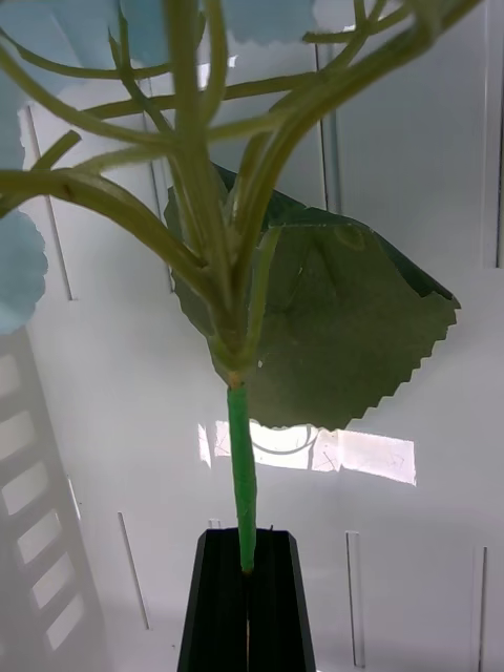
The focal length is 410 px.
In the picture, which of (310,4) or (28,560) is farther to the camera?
(28,560)

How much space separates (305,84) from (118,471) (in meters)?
0.17

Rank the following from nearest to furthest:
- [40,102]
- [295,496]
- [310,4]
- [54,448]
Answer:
1. [310,4]
2. [40,102]
3. [295,496]
4. [54,448]

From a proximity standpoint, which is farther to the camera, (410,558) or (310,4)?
(410,558)

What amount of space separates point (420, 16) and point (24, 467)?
211 mm

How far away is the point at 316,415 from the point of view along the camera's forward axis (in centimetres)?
13.6

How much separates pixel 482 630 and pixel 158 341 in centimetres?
17.3

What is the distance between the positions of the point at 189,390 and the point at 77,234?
7.5cm

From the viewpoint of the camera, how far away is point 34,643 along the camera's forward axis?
7.04 inches

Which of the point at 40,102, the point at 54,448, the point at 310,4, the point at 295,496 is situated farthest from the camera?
the point at 54,448

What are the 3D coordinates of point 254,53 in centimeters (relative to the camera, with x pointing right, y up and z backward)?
(0.2, 8.8, -12.6)

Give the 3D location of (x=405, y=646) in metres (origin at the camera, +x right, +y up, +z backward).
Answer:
(0.067, -0.133, -0.174)

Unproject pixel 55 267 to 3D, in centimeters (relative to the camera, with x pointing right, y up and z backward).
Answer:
(-7.9, 2.8, -16.6)

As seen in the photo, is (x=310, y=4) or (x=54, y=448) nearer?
(x=310, y=4)

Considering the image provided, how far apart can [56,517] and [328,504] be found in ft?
0.41

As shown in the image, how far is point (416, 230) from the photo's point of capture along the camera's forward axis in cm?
12.8

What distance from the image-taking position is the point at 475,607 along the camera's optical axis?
16.0cm

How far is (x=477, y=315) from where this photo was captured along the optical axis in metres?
0.13

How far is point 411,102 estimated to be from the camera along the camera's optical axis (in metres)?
0.12

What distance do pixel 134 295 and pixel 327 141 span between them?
3.50 inches

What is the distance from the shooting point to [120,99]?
13.5 cm

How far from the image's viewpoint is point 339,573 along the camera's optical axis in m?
0.17

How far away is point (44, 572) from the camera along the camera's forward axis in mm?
184
